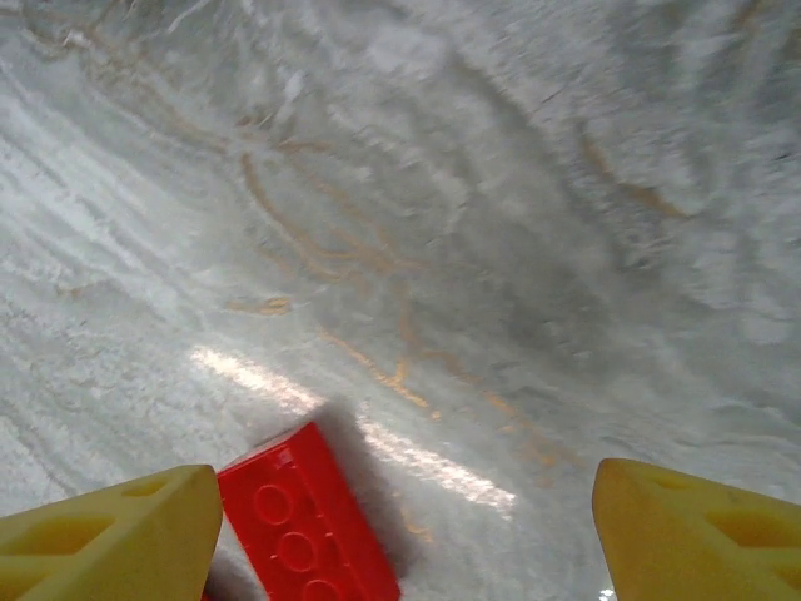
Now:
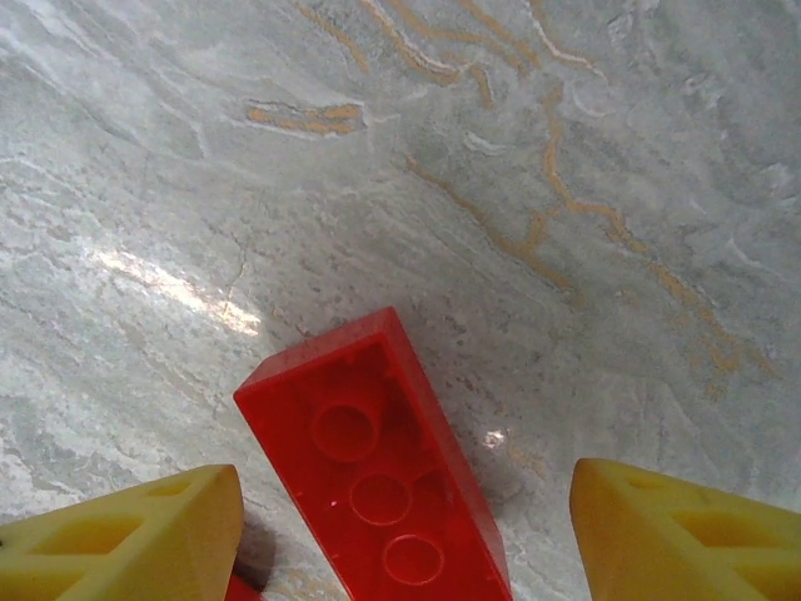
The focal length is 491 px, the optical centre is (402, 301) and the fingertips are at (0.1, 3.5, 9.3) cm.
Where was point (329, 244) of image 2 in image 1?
[278, 380]
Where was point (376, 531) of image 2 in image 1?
[296, 577]
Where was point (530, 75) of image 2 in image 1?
[385, 276]
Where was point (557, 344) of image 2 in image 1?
[425, 447]
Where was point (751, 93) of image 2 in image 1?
[522, 278]
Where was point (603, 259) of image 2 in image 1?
[448, 387]
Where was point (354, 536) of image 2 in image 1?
[283, 580]
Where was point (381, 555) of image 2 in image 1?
[301, 594]
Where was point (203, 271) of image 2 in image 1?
[205, 398]
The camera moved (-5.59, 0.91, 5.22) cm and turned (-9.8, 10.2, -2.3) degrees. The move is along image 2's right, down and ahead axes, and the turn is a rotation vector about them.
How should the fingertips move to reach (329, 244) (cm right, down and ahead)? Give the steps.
Same point in image 1: (278, 380)
Lens distortion: small
Corrected for the turn = (278, 380) rotated by (9.8, -10.2, 2.3) degrees = (180, 290)
Disparity in x = 180 - 329 = -149 px
Pixels from centre = 180 - 402 = -222 px
Depth = (focal length * move right - pixels from centre * move ahead) / disparity = (491 * (-5.59) - (-222) * 5.22) / (-149) = (-2744.69 - (-1158.84)) / (-149) = -1585.85 / (-149) = 10.6 cm
Right of the camera = (x - centre x) * depth / focal length = (329 - 402) * 10.6 / 491 = -1.6 cm
Down from the camera = (y - centre y) * depth / focal length = (244 - 301) * 10.6 / 491 = -1.2 cm
From the fingertips = (right, down, depth) - fingertips = (-1.6, -1.2, 10.6) - (0.1, 3.5, 9.3) = (-1.7, -4.7, 1.3) cm
Between the fingers? no
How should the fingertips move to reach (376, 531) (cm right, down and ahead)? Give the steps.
Same point in image 1: (296, 577)
Lens distortion: small
Corrected for the turn = (296, 577) rotated by (9.8, -10.2, 2.3) degrees = (203, 481)
Disparity in x = 203 - 376 = -173 px
Pixels from centre = 203 - 402 = -199 px
Depth = (focal length * move right - pixels from centre * move ahead) / disparity = (491 * (-5.59) - (-199) * 5.22) / (-173) = (-2744.69 - (-1038.78)) / (-173) = -1705.91 / (-173) = 9.9 cm
Right of the camera = (x - centre x) * depth / focal length = (376 - 402) * 9.9 / 491 = -0.5 cm
Down from the camera = (y - centre y) * depth / focal length = (531 - 301) * 9.9 / 491 = 4.6 cm
From the fingertips = (right, down, depth) - fingertips = (-0.5, 4.6, 9.9) - (0.1, 3.5, 9.3) = (-0.6, 1.1, 0.6) cm
Between the fingers? maybe
